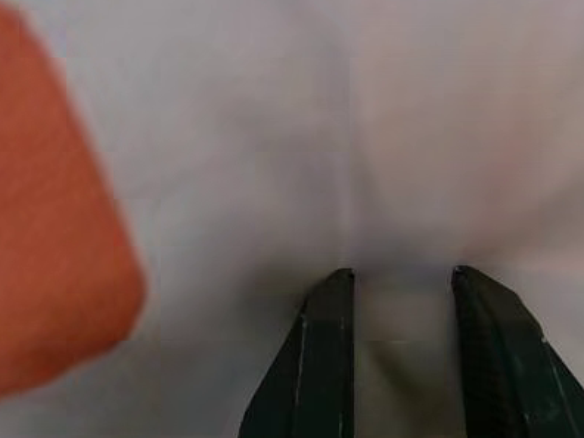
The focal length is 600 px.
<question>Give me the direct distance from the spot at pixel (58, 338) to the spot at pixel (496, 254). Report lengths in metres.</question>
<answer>0.070 metres</answer>
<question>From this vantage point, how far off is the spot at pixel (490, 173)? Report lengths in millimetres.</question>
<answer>96 millimetres</answer>
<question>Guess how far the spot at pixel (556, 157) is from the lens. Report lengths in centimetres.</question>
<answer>9.4 centimetres</answer>
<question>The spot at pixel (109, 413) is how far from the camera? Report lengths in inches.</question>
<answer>3.7 inches</answer>
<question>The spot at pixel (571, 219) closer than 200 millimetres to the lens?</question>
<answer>yes</answer>
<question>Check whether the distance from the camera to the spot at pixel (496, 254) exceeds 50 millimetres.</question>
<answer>yes</answer>
